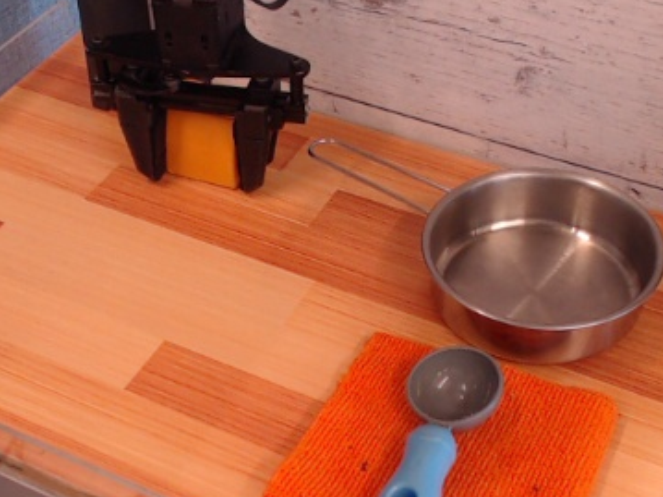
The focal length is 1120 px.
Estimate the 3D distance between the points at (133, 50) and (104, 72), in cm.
2.1
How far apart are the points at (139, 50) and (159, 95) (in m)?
0.023
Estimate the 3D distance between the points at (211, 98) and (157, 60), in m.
0.030
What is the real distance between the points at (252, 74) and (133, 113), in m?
0.061
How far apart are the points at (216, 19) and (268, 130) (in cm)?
5.7
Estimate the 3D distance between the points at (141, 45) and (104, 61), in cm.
2.0
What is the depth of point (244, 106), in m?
0.509
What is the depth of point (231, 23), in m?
0.505
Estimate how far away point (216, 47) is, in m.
0.489
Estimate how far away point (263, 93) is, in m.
0.506
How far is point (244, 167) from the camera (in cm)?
52.8
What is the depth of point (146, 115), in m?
0.522
